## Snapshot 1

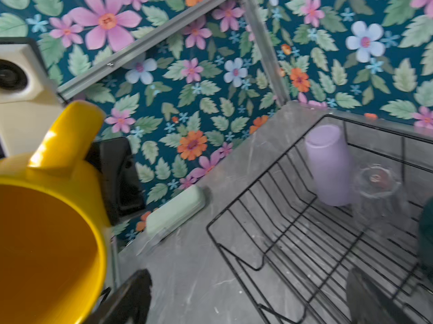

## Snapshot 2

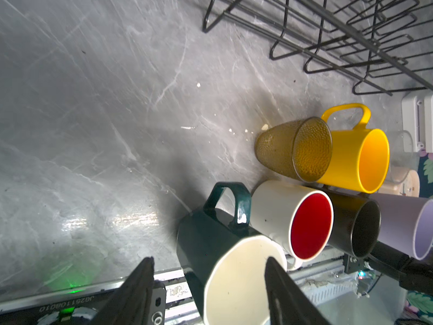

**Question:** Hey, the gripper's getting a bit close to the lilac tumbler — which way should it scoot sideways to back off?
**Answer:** left

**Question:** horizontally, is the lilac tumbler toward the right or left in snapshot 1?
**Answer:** right

